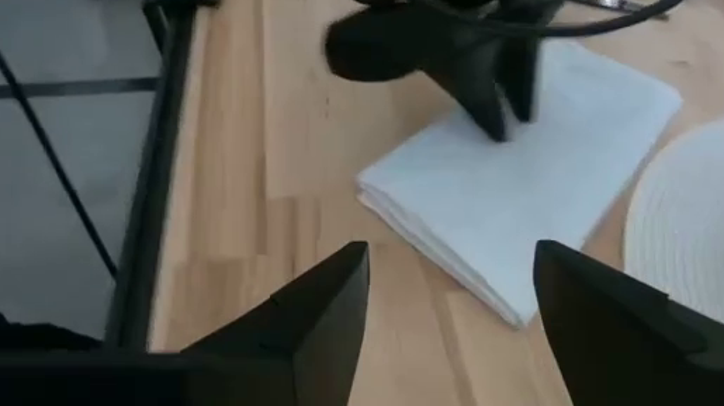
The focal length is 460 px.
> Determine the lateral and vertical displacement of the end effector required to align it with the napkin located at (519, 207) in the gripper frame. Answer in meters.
The alignment correction needed for the napkin located at (519, 207) in gripper coordinates is 0.055 meters to the right and 0.054 meters down.
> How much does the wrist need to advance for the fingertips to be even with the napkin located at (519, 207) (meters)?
Still 0.154 meters.
